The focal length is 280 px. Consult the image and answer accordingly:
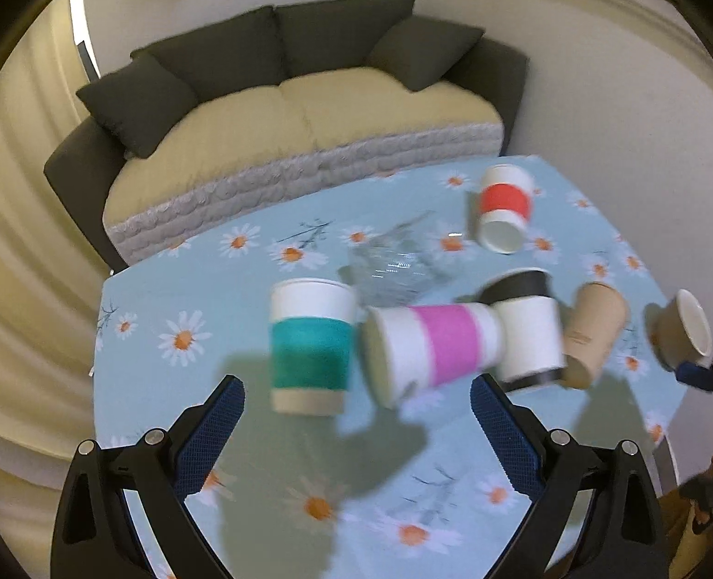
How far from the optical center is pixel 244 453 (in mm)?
192

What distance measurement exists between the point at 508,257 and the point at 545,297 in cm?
11.7

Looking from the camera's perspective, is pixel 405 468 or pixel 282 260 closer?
pixel 405 468

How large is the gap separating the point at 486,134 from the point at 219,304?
82.1 cm

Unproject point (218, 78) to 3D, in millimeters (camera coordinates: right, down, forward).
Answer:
(-476, -731, 693)

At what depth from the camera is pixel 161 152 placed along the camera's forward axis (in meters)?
0.547

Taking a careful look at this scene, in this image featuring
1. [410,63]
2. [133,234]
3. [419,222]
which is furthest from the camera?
[410,63]

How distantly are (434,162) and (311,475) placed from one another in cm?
77.9

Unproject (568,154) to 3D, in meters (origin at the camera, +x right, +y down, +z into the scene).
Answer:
(0.607, -0.399, 0.583)

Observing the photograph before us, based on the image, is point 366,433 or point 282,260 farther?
point 282,260

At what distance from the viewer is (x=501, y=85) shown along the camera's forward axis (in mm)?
608

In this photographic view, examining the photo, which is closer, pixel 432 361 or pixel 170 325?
pixel 432 361

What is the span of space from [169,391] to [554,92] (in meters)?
1.038

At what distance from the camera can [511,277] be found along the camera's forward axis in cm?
19.9

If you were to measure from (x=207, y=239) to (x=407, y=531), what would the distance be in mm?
378

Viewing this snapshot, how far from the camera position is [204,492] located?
169 millimetres

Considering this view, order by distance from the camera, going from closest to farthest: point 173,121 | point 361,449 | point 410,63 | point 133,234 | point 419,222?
1. point 361,449
2. point 419,222
3. point 133,234
4. point 173,121
5. point 410,63

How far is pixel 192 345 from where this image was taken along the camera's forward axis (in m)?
0.247

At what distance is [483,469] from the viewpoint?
0.582 feet

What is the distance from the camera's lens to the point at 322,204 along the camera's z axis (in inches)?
13.78

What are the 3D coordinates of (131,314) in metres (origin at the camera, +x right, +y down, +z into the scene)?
(-0.276, 0.027, 0.268)

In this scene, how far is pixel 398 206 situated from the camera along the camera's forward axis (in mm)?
343

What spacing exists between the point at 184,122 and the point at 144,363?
75.3cm
